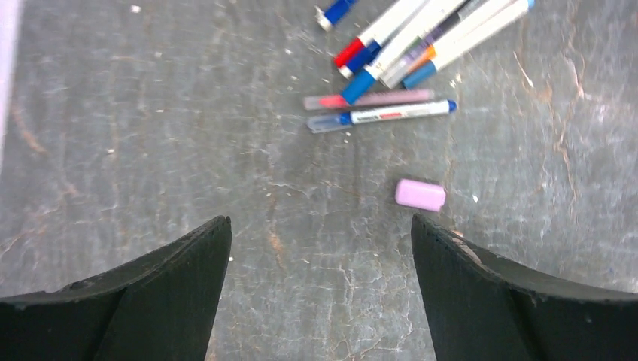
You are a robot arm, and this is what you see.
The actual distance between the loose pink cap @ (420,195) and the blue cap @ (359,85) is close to four inches.
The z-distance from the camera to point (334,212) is thirteen inches.
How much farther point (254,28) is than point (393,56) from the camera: two inches.
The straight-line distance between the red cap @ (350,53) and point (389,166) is four inches.
